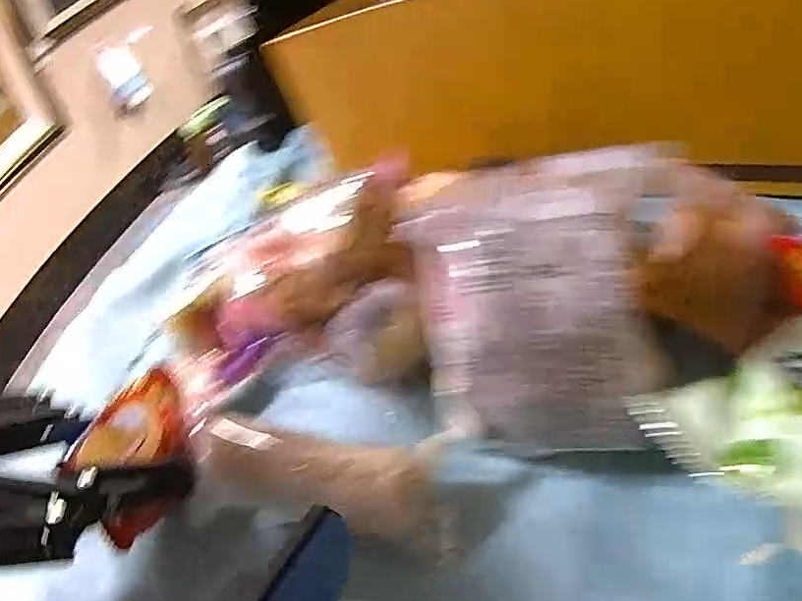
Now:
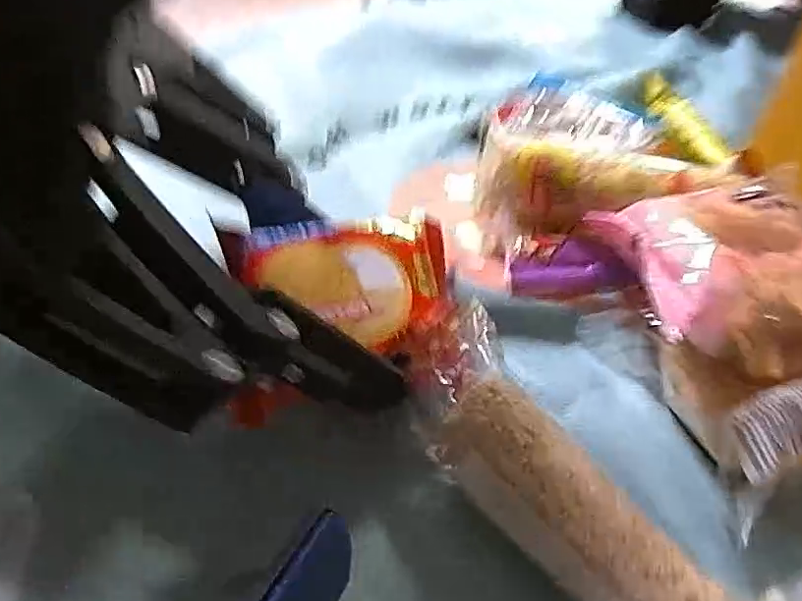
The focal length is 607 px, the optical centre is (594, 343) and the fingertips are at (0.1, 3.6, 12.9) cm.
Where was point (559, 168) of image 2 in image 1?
[214, 298]
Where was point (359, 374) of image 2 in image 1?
[149, 476]
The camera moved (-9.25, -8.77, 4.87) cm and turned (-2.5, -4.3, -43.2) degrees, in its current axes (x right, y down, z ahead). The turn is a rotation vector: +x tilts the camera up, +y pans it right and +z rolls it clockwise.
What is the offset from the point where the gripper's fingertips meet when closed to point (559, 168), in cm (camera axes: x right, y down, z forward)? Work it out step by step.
In image 1: (214, 298)
Lens distortion: too large to triangulate
Depth by eye ≈ 20.9 cm
Right of the camera ≈ -1.2 cm
Down from the camera ≈ -6.2 cm
From the fingertips = (right, down, depth) - fingertips = (-1.2, -6.2, 20.9) - (0.1, 3.6, 12.9) = (-1.3, -9.8, 8.0) cm
Between the fingers? no
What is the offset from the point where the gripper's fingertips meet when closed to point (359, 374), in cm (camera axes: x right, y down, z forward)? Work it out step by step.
In image 1: (149, 476)
Lens distortion: too large to triangulate
Depth by eye ≈ 15.3 cm
Right of the camera ≈ -6.3 cm
Down from the camera ≈ 0.8 cm
From the fingertips = (right, down, depth) - fingertips = (-6.3, 0.8, 15.3) - (0.1, 3.6, 12.9) = (-6.4, -2.8, 2.4) cm
Between the fingers? no
